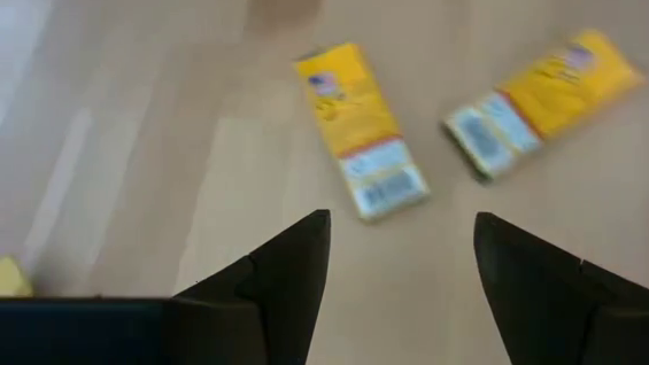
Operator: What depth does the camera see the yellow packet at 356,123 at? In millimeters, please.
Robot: 204 millimeters
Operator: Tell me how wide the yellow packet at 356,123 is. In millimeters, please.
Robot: 38 millimeters
